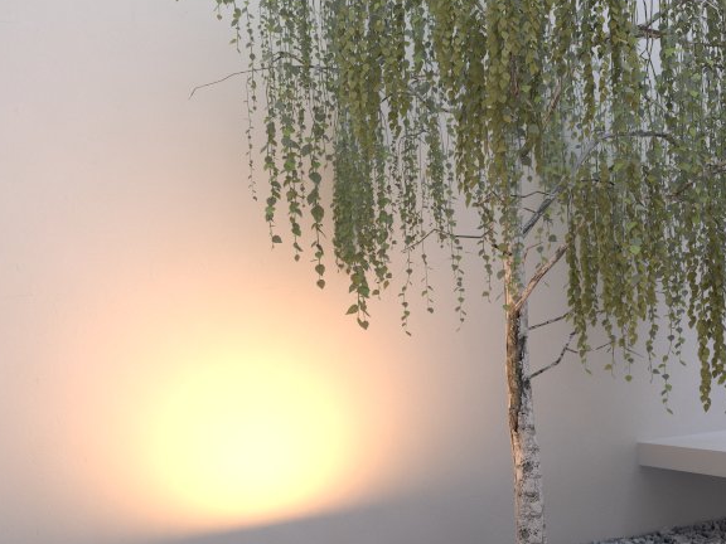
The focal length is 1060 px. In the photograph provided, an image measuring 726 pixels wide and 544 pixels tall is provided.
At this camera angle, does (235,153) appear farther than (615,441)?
No

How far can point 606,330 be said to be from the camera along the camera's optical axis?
4.26 meters

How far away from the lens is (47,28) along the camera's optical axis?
385 cm

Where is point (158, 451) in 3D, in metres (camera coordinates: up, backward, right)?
(-0.63, -3.84, -0.69)

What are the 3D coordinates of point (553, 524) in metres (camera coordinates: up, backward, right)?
(-1.06, -4.33, 0.81)

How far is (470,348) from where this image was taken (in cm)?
426

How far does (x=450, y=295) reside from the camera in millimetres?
4251

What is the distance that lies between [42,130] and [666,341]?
2.60 m

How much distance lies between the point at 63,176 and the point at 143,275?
40 centimetres

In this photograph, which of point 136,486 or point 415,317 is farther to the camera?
point 415,317

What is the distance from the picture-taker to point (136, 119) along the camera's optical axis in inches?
154

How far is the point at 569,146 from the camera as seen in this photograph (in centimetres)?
448

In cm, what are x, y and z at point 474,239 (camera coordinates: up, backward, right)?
(13, -430, 44)

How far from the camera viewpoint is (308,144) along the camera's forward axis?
3.71m

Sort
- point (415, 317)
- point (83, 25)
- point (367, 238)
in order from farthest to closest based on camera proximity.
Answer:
point (415, 317)
point (83, 25)
point (367, 238)

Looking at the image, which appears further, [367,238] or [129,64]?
[129,64]

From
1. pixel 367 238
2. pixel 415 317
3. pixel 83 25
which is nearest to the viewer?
pixel 367 238

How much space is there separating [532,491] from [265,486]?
0.99 m

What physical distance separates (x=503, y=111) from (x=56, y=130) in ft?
5.66

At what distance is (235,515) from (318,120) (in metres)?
1.43

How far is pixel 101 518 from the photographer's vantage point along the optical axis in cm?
376

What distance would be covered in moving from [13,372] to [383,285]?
1230 millimetres

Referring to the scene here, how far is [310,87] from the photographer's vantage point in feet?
12.5
